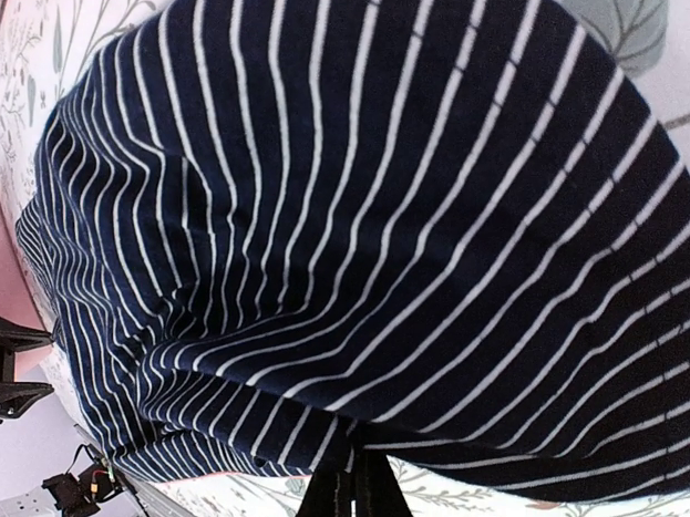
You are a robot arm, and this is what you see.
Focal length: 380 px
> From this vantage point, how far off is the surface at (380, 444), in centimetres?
About 8.2 cm from the camera.
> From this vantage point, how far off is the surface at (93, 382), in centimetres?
About 13.2 cm from the camera.
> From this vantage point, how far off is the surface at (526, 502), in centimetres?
About 8.0 cm from the camera.
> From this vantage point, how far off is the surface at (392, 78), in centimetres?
About 5.4 cm from the camera.
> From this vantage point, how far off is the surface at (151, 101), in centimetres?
About 6.6 cm from the camera.
